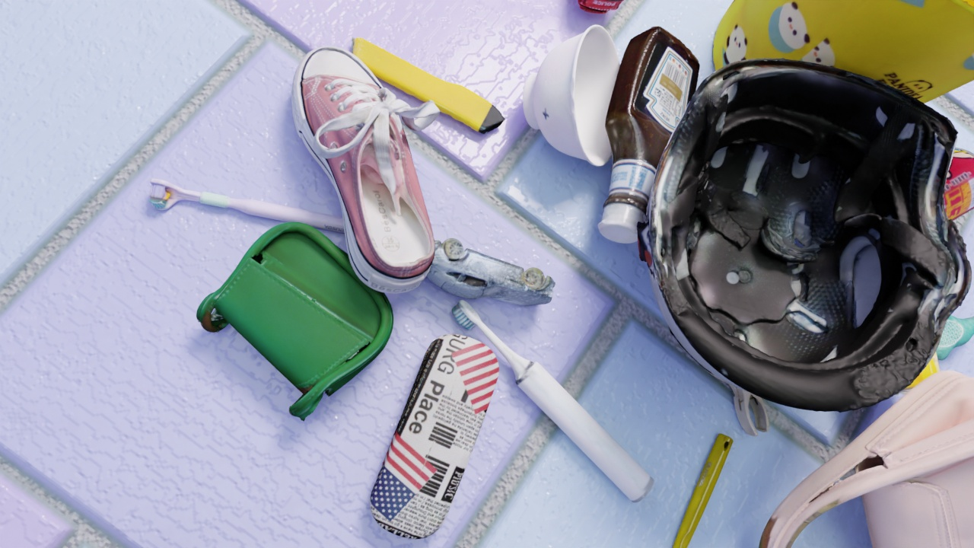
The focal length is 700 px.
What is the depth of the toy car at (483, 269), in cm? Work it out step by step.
Edge pixels: (434, 257), (551, 300)
True size across the line of sight ≈ 10.4 cm
Size in pixels = sqrt((551 - 434)^2 + (300 - 257)^2) = 125 px
Distance from the camera = focal length * true size / size in pixels = 700 * 10.4 / 125 = 58.2 cm
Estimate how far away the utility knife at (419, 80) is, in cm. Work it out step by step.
Edge pixels: (352, 45), (500, 125)
True size across the line of sight ≈ 15.2 cm
Size in pixels = sqrt((500 - 352)^2 + (125 - 45)^2) = 168 px
Distance from the camera = focal length * true size / size in pixels = 700 * 15.2 / 168 = 63.3 cm
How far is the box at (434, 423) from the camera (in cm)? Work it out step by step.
Edge pixels: (473, 338), (397, 535)
True size across the line of sight ≈ 16.9 cm
Size in pixels = sqrt((473 - 397)^2 + (535 - 338)^2) = 211 px
Distance from the camera = focal length * true size / size in pixels = 700 * 16.9 / 211 = 56.1 cm
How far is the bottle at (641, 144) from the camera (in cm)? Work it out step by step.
Edge pixels: (676, 37), (601, 234)
True size across the line of sight ≈ 18.5 cm
Size in pixels = sqrt((676 - 601)^2 + (234 - 37)^2) = 211 px
Distance from the camera = focal length * true size / size in pixels = 700 * 18.5 / 211 = 61.4 cm
